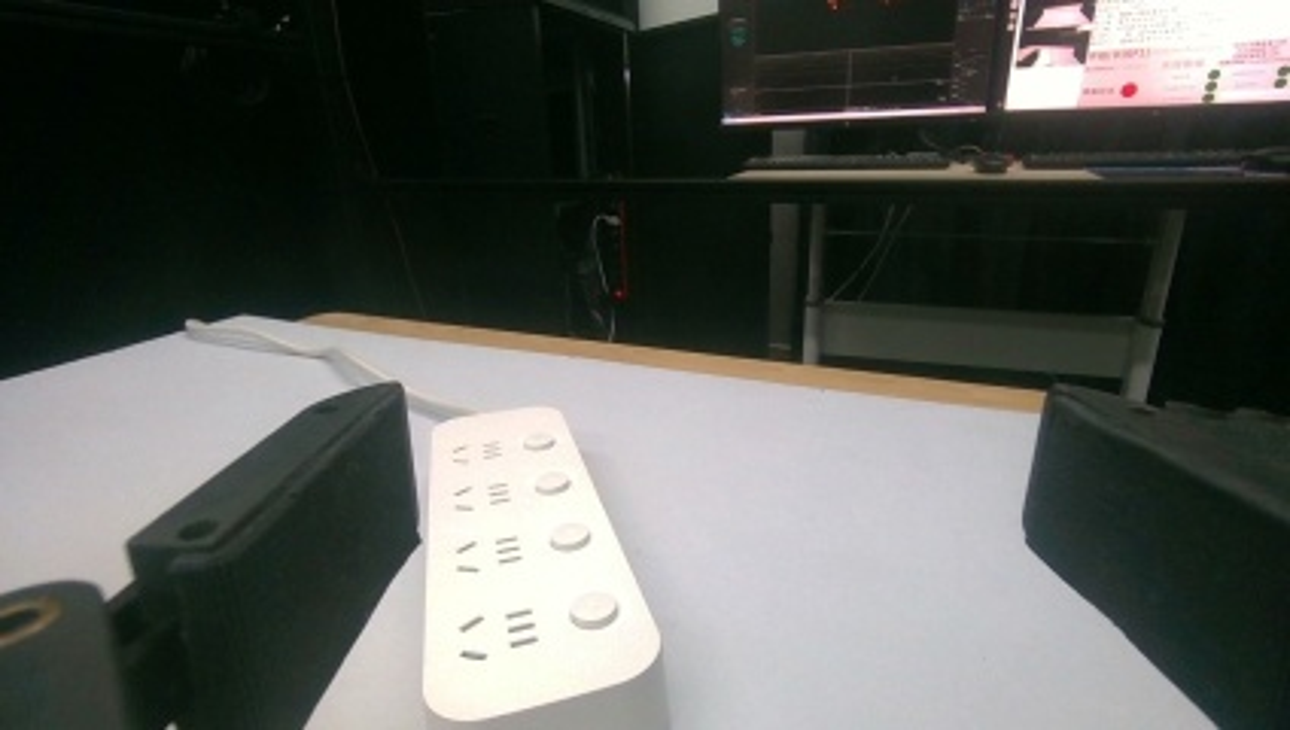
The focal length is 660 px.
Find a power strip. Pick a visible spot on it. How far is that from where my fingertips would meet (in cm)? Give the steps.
Where the fingertips would meet: pixel (696, 403), depth: about 11.2 cm
Power strip: pixel (543, 646), depth: about 18.3 cm
Forward = object depth - fingertip depth = 18.3 - 11.2 = 7.1 cm
Right of the fingertips: about -3.7 cm
Down from the fingertips: about 7.2 cm
Distance = sqrt(forward^2 + right^2 + down^2) = sqrt(7.1^2 + (-3.7)^2 + 7.2^2) = 10.8 cm
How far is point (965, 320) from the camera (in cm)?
175.1
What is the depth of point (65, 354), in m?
1.080
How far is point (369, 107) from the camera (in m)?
1.534
